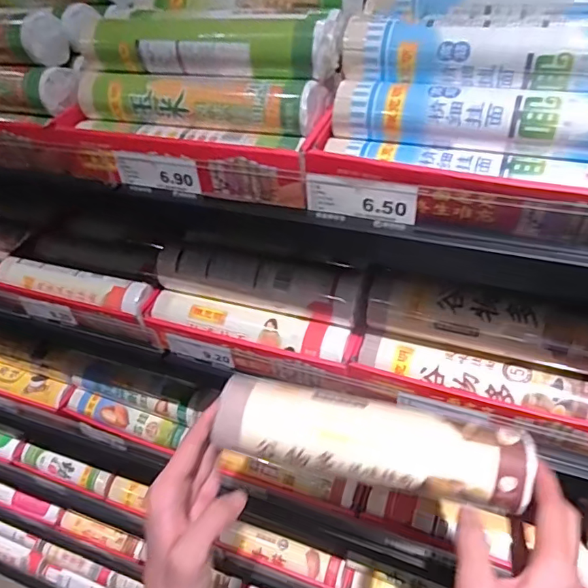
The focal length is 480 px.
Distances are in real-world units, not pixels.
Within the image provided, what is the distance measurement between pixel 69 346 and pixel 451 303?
0.667 m

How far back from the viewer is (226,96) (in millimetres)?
425

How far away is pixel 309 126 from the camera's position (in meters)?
0.414

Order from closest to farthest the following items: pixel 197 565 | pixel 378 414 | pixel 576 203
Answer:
pixel 197 565 < pixel 576 203 < pixel 378 414

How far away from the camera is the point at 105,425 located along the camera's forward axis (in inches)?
32.77

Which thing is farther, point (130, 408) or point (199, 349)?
point (130, 408)

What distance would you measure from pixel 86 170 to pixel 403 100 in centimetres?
31.1

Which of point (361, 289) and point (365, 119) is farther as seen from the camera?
point (361, 289)

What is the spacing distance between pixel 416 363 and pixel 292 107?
275 millimetres

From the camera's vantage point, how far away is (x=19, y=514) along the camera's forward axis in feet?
4.272

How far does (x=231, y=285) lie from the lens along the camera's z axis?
559mm

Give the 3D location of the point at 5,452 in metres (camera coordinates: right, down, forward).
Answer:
(-0.672, 0.371, 1.134)

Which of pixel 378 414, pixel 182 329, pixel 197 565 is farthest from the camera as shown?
pixel 182 329

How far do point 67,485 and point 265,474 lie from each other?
59.7 cm

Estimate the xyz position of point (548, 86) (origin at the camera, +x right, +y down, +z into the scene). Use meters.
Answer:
(0.186, -0.151, 0.354)

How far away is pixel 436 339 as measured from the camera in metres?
0.489

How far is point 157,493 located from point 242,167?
0.264m

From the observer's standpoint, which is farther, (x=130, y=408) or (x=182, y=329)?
(x=130, y=408)

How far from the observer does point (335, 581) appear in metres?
0.841

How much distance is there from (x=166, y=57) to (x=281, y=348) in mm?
307

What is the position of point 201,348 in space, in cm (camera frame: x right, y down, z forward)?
(-11.1, 6.7, 58.6)

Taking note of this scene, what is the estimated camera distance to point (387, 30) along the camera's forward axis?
0.382 m

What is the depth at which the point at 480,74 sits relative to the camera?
1.204ft
